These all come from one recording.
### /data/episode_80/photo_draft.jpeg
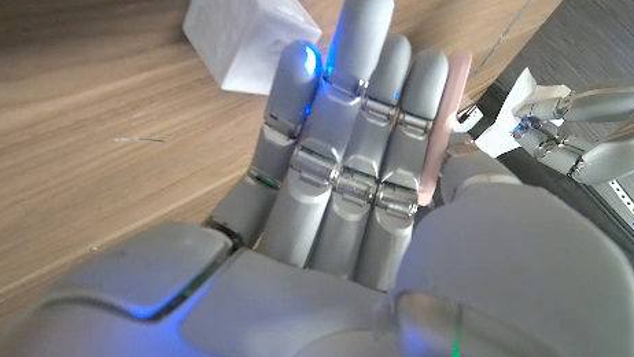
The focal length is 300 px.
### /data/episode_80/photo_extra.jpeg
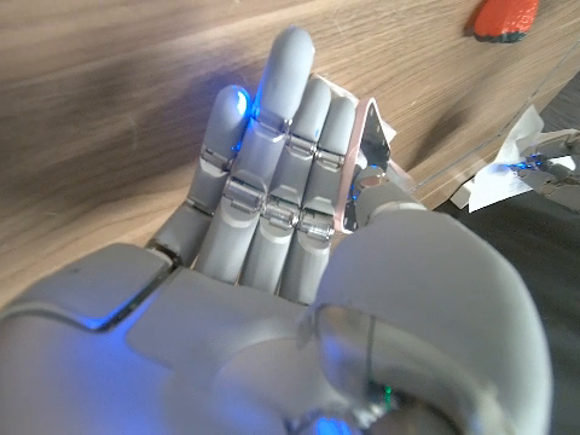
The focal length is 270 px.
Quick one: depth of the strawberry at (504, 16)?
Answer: 236 mm.
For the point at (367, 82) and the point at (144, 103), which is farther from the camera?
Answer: The point at (367, 82).
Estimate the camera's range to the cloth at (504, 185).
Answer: 376 mm.
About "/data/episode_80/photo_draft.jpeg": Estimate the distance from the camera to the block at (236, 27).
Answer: 181 mm.
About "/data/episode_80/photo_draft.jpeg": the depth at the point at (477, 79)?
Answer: 746 mm.
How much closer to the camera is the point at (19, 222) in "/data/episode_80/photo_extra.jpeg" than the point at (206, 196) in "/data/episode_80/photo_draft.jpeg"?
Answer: 252 mm.
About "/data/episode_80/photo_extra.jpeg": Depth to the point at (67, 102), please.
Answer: 116 mm.
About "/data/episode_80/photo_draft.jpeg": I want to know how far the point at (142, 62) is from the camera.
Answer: 220 mm.
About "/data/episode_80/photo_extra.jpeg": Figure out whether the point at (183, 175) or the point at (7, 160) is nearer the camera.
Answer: The point at (7, 160).
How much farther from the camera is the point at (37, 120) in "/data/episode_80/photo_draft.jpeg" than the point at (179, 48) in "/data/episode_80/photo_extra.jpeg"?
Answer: 81 mm.
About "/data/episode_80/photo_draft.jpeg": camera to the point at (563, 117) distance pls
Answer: 305 mm.
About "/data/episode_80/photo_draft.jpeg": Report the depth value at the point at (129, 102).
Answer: 237 mm.
